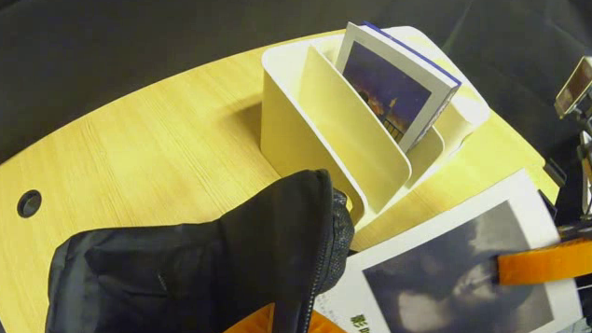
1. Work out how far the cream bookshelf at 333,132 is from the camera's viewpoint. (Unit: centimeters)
42.1 centimetres
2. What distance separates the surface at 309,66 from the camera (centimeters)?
38.9 centimetres
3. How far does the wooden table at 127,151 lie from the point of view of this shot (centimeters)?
43.4 centimetres
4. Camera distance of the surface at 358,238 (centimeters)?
40.7 centimetres
